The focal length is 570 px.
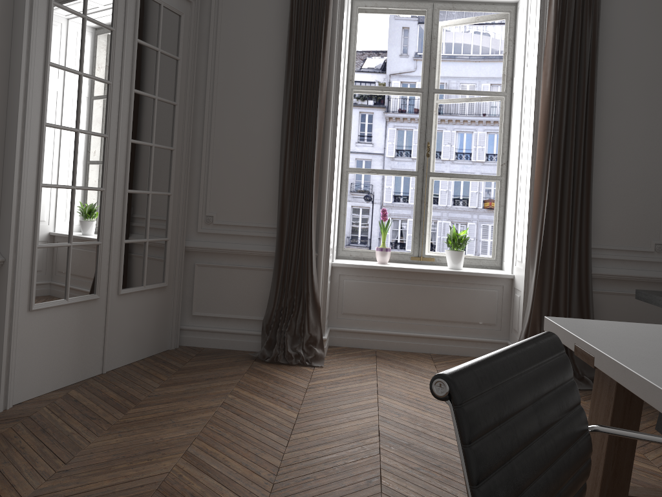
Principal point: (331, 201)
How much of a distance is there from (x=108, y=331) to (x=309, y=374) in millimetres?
1347

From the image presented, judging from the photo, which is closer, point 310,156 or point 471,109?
point 310,156

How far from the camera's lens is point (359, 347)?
4.71 m

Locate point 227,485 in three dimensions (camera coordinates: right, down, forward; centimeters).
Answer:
(-42, 115, 231)

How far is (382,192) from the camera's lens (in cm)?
791

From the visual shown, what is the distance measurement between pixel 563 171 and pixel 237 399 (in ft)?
9.14

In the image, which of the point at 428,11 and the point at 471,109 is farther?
the point at 471,109

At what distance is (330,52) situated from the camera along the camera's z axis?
14.3 ft

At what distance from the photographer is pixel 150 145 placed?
3966mm

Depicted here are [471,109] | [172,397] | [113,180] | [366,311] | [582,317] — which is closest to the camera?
[172,397]

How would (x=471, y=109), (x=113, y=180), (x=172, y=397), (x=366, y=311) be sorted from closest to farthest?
(x=172, y=397) → (x=113, y=180) → (x=366, y=311) → (x=471, y=109)

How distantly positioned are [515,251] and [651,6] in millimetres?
2092

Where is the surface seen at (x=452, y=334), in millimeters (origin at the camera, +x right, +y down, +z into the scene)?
(993, 1087, 4680)

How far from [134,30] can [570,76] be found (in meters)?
3.10

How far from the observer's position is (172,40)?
4147 mm

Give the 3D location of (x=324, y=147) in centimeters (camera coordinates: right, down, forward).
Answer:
(-5, -42, 437)

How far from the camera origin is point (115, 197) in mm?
3656

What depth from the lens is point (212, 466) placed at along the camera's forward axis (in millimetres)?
2467

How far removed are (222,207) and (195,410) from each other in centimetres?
175

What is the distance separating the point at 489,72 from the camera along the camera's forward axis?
7775mm

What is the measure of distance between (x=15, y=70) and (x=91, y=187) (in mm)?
802

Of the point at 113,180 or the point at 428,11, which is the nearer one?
the point at 113,180

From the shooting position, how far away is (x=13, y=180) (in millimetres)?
2922
